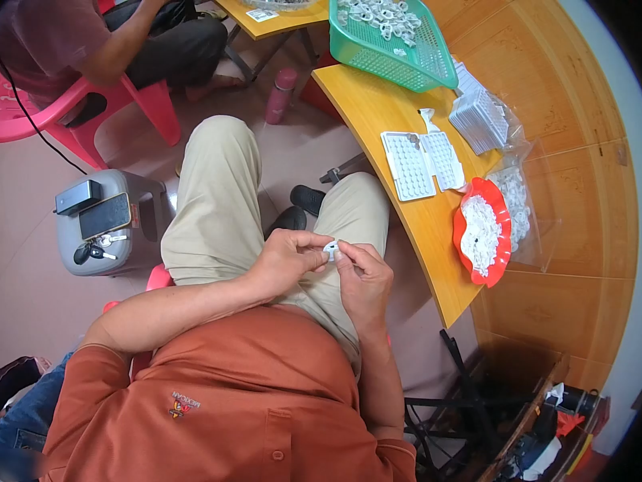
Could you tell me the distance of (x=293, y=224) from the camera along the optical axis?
0.85 m

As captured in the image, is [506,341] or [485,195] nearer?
[485,195]

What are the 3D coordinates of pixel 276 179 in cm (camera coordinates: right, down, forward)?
(-15.8, -22.1, 86.3)

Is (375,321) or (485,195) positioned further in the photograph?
(485,195)

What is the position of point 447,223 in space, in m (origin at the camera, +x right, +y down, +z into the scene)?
(0.269, -0.038, 0.475)

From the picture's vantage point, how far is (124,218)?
419 mm

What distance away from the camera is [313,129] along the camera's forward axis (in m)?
0.95

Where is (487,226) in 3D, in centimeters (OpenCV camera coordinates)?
(39.1, -3.4, 48.0)

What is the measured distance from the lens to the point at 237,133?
14.92 inches

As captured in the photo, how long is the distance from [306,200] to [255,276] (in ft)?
2.03

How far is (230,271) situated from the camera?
0.37 metres

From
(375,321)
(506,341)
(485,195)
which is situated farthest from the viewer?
(506,341)

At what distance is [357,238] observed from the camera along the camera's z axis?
1.592 feet

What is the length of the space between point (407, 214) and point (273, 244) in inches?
10.28

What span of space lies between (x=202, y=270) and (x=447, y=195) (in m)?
0.50

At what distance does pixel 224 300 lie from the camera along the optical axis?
27.5cm

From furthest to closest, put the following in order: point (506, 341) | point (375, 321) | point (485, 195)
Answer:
point (506, 341) > point (485, 195) > point (375, 321)

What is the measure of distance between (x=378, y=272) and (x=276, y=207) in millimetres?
606

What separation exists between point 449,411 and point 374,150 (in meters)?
1.60

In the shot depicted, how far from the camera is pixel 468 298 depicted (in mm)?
511

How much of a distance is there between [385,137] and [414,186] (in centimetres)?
10.6

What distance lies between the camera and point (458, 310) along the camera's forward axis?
0.50 meters
